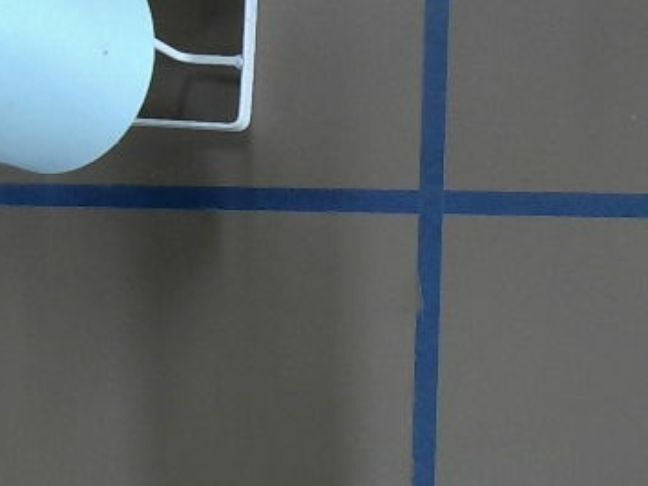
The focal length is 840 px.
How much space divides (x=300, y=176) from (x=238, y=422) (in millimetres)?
107

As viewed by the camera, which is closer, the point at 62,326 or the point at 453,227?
the point at 453,227

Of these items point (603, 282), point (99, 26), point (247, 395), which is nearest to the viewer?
point (99, 26)

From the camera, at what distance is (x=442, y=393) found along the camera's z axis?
344mm

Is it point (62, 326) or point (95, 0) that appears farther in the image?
point (62, 326)

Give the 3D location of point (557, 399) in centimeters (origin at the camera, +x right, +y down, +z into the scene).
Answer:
(9.5, 6.3, 33.7)

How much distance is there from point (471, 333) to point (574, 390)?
47 mm

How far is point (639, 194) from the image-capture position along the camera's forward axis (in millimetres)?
329

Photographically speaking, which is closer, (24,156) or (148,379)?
(24,156)

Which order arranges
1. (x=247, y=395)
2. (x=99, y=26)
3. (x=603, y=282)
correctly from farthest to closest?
(x=247, y=395) → (x=603, y=282) → (x=99, y=26)

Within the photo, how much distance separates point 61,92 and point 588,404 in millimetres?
230

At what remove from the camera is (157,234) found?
0.359 metres

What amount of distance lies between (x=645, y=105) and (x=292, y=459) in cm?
20.3

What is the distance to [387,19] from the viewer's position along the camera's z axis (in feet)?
1.122

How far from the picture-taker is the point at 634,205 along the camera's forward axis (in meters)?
0.330

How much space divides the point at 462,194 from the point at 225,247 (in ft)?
0.331

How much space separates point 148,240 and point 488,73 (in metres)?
0.157

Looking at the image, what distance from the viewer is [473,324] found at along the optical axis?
13.44 inches

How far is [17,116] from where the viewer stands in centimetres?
23.5

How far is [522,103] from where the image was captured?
335 mm

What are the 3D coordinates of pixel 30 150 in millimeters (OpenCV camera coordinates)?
(-86, -27, 252)

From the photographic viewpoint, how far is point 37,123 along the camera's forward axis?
24.2cm

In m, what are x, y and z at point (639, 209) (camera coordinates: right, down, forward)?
(0.126, -0.013, 0.329)
